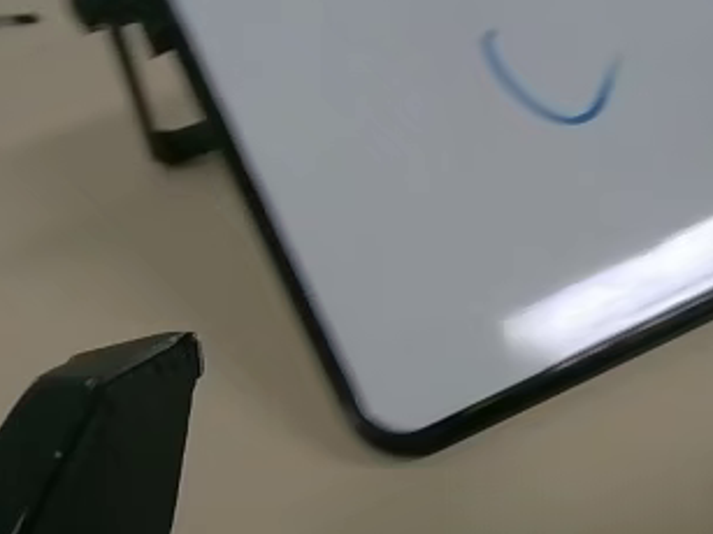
Prompt: Quick sanity check: pixel [528, 217] more than 10 cm out from the camera?
A: No
B: Yes
Response: B: Yes

Prompt: Relative to the camera, is pixel [556, 419] farther off than pixel [189, 344]?
A: Yes
B: No
Response: A: Yes

Prompt: Give the 3D distance separating pixel [370, 309] and pixel [437, 128].
A: 2.3 cm
B: 1.1 cm
C: 9.9 cm
D: 4.7 cm
Response: D: 4.7 cm

Prompt: quick q: pixel [423, 456] under 40 cm from the cam?
A: Yes
B: No
Response: A: Yes

Prompt: Pixel [189, 344] to pixel [528, 217], how far?
A: 8.1 cm
B: 11.9 cm
C: 17.5 cm
Response: B: 11.9 cm

Prompt: In this picture, how far from the camera is pixel [451, 316]?
A: 19.8 cm
B: 42.5 cm
Response: A: 19.8 cm

